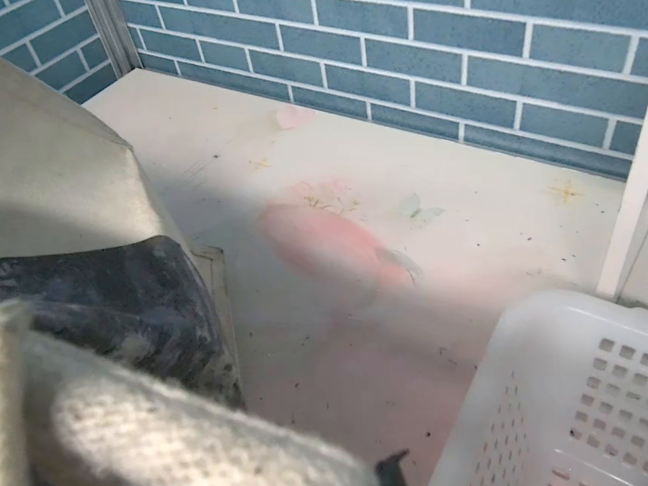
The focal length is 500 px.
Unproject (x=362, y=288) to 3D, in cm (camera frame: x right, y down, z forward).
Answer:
(3.6, 3.6, 44.8)

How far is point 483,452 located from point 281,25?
0.54 meters

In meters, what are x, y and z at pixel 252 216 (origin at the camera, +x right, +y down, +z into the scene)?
(-0.072, -0.027, 0.530)

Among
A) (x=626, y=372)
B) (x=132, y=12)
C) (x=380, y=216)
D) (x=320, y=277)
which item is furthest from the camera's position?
(x=132, y=12)

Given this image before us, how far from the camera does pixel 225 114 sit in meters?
0.67

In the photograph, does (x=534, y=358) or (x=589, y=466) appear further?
(x=589, y=466)

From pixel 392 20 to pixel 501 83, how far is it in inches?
5.37

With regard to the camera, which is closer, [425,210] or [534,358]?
[534,358]

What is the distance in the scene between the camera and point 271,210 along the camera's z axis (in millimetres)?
533

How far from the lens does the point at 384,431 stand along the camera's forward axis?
0.36m

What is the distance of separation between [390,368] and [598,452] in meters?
0.14

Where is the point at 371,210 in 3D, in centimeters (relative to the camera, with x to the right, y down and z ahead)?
(5.1, -3.2, 51.1)

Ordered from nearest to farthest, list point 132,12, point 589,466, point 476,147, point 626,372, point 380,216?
1. point 626,372
2. point 589,466
3. point 380,216
4. point 476,147
5. point 132,12

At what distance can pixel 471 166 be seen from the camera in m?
0.53

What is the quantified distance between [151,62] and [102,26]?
0.280ft

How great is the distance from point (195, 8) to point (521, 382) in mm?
631

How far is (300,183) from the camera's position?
0.56 meters

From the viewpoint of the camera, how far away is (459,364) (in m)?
0.39

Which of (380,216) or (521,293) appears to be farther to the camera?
(380,216)

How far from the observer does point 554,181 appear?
0.50 metres

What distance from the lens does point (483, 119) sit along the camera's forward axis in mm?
561

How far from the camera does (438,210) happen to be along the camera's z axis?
49.7 centimetres

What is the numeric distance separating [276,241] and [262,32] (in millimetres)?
304
